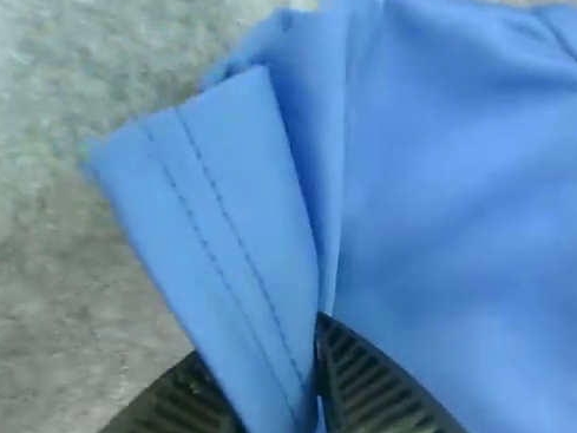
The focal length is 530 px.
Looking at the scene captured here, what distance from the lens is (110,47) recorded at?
136 millimetres

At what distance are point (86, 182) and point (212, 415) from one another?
74mm

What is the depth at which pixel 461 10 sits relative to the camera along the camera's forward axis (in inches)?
5.75

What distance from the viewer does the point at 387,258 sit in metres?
0.148

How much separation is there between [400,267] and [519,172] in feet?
0.155

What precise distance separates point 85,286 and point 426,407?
9.6 centimetres

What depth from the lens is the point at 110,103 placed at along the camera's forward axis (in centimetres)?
13.9

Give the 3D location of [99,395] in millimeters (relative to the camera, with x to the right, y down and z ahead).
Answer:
(-52, 50, 151)

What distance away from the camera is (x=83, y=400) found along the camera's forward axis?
15.1cm

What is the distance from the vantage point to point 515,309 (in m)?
0.157

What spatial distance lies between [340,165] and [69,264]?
2.97 inches

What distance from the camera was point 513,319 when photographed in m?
0.157

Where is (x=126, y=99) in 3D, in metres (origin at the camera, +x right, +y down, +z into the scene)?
(-0.040, -0.029, 0.139)

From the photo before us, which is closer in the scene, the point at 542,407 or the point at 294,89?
the point at 294,89

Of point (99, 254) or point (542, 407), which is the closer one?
point (99, 254)

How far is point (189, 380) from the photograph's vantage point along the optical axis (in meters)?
0.103

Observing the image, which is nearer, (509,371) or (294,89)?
(294,89)

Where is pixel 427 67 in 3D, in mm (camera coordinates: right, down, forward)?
(38, -40, 143)

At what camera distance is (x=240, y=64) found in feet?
0.459

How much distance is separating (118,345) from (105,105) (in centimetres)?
6.4

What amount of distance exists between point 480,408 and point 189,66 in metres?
0.129
